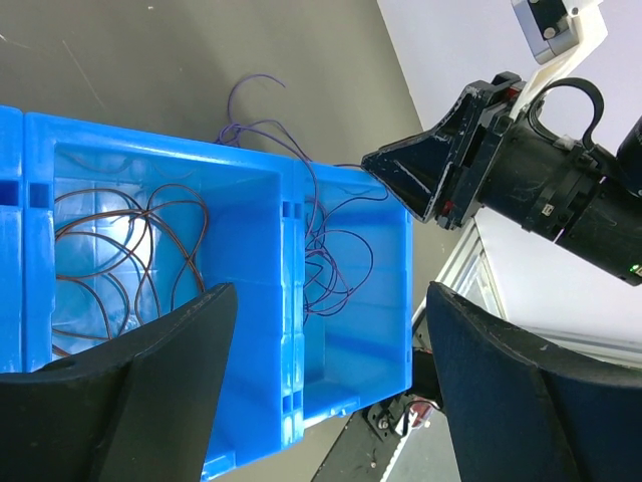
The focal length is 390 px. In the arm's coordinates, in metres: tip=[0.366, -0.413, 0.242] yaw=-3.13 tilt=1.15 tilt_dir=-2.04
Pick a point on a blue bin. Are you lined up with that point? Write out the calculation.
Blue bin: pixel (292, 331)
Going straight down, the gripper lands at: (134, 281)
Gap right in the picture ≈ 0.072 m
Gap up in the picture ≈ -0.035 m
Picture right, in the arm's axes = (cos(yaw), sin(yaw)) = (cos(-3.13), sin(-3.13)) = (-1.000, -0.012)
Picture up, in the arm's axes = (-sin(yaw), cos(yaw)) = (0.012, -1.000)
Move = gap right × picture right + gap up × picture up = 0.072 × (-1.000, -0.012) + (-0.035) × (0.012, -1.000) = (-0.072, 0.034) m
New position = tip + move = (0.366, -0.413) + (-0.072, 0.034) = (0.294, -0.379) m
Length of the move = √((-0.072)² + 0.034²) = 0.080 m
Lined up (within 0.02 m)? 0.080 ≥ 0.02, so no
